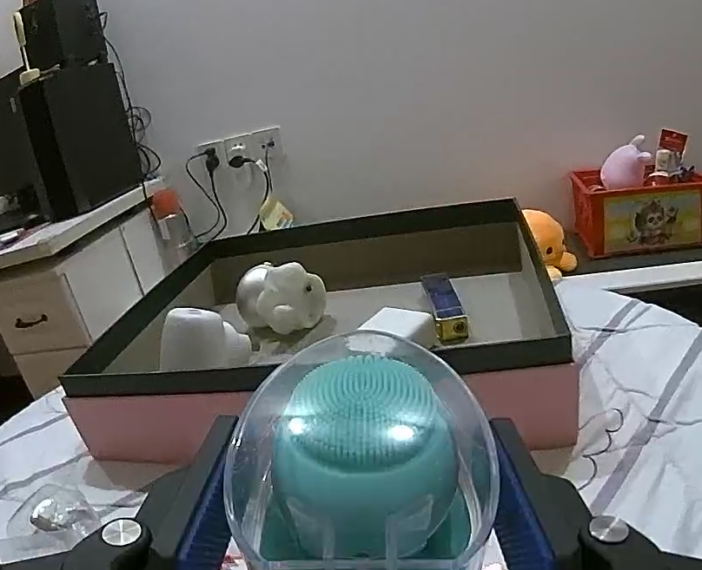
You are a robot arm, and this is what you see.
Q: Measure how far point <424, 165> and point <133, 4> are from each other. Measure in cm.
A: Around 93.5 cm, point to point.
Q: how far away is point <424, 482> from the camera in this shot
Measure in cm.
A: Somewhere near 9.4 cm.
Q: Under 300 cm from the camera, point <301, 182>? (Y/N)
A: Y
